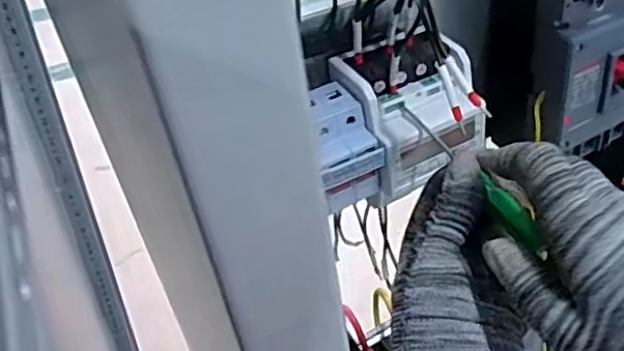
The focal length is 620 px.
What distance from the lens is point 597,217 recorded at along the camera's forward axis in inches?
9.56

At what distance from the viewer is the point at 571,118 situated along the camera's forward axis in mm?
419

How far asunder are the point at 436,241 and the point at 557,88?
17.4 cm

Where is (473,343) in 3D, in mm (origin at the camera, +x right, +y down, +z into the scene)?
(77, 79, 292)

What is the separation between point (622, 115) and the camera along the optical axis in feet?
1.487

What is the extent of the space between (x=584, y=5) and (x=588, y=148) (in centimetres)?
14.3

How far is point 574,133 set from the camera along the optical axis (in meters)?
0.431

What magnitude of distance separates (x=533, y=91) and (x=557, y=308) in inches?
8.65

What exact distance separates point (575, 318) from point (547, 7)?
221 mm

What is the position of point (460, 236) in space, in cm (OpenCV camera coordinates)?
(7.5, 3.1, 30.9)

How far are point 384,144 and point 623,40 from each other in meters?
0.191

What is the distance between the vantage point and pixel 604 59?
0.398 metres

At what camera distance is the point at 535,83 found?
0.425m

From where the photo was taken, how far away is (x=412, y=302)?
301mm

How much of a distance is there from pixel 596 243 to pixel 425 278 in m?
0.089

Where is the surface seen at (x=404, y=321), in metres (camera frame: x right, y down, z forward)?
(0.045, 0.069, 0.301)

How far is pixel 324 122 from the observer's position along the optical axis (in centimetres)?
36.8

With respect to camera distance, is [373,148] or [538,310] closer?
[538,310]

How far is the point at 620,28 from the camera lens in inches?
15.48
